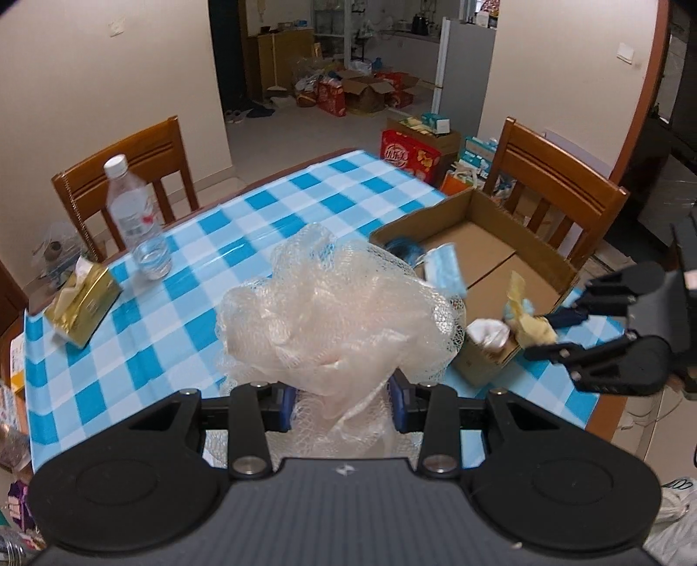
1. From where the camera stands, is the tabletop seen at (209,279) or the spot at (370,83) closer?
tabletop seen at (209,279)
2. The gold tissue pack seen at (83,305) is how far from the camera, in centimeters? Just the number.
39.1
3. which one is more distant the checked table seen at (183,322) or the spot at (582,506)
checked table seen at (183,322)
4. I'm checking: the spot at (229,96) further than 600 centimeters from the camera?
No.
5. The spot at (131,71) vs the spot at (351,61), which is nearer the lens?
spot at (131,71)
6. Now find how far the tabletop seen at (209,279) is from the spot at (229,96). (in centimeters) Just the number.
375.9
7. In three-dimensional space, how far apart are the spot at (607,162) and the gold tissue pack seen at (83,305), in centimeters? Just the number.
208.2
